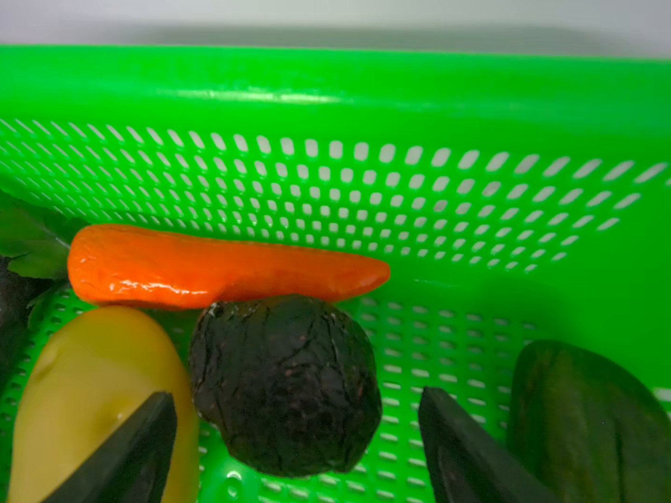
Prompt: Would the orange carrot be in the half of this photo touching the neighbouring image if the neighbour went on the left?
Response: Yes

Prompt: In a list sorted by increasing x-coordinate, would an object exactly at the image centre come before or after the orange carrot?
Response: After

